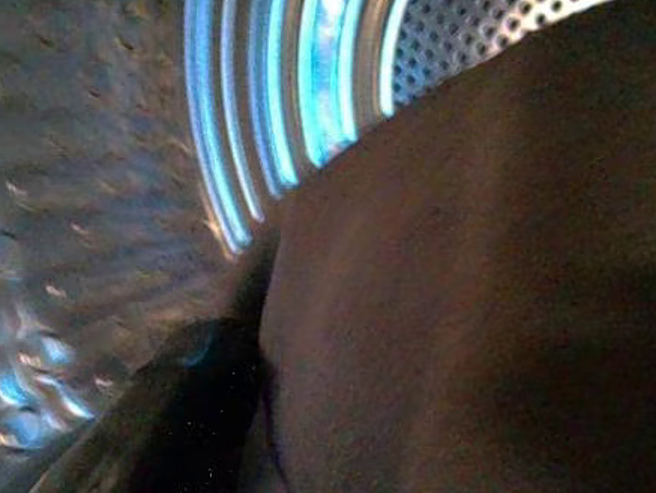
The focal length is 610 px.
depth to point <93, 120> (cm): 39.7
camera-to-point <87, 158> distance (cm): 39.3
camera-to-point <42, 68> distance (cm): 35.1
